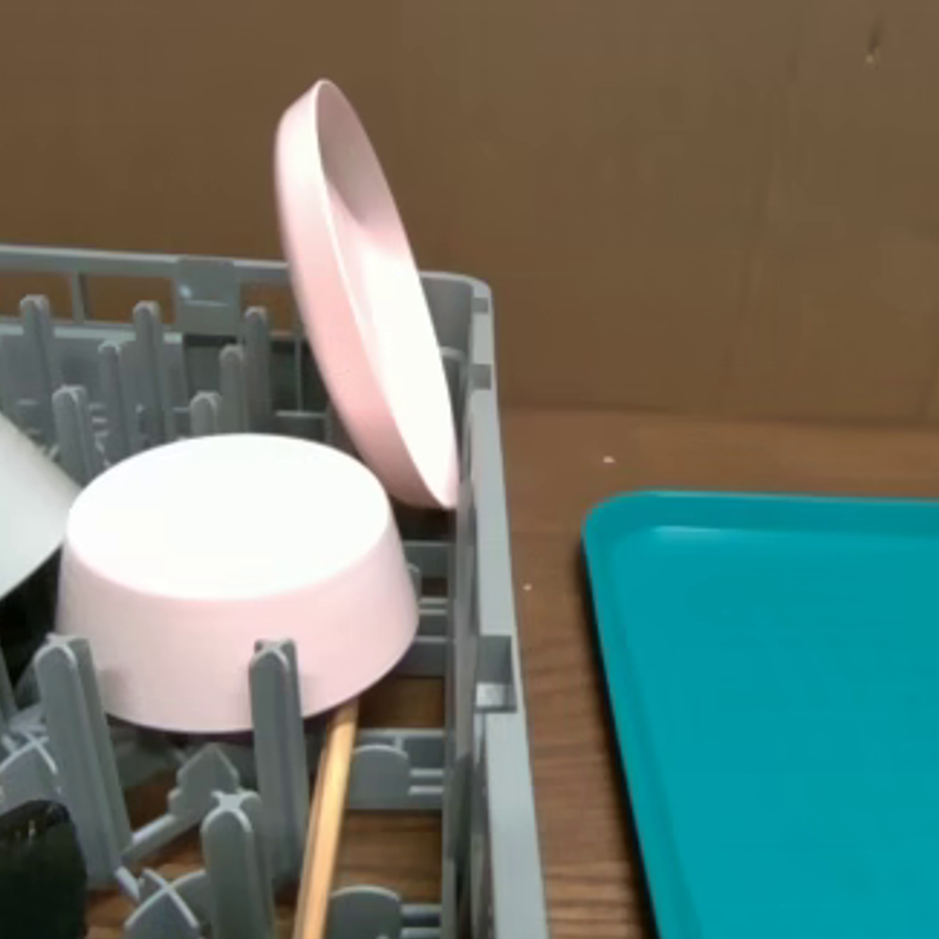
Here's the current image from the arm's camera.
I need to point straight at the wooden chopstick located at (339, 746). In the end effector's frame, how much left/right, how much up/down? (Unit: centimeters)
Move 5.9 centimeters left and 11.4 centimeters down.
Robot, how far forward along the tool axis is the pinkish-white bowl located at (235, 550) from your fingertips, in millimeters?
169 millimeters forward.
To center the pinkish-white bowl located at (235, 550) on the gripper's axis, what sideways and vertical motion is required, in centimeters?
It's 8.7 centimeters left and 5.5 centimeters down.
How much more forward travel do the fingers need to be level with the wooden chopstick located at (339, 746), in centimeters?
The wooden chopstick located at (339, 746): 15.4 centimeters.
